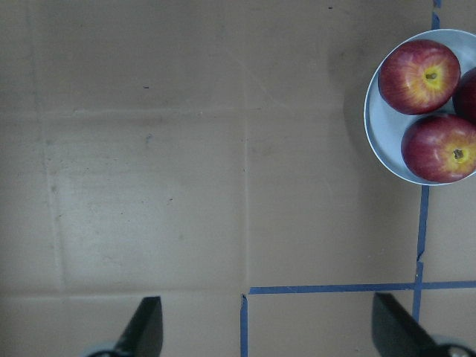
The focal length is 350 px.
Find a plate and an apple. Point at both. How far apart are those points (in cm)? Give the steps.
Plate: at (385, 124), depth ≈ 42.1 cm
Apple: at (420, 74), depth ≈ 35.2 cm
Gap in the image plane ≈ 4.1 cm
Depth gap = 42.1 - 35.2 = 6.9 cm
Straight-line distance = √(gap in the image plane² + depth gap²) = √(4.1² + 6.9²) = 8.0 cm
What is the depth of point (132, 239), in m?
0.45
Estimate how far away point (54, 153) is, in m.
0.43
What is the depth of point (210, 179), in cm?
43.8
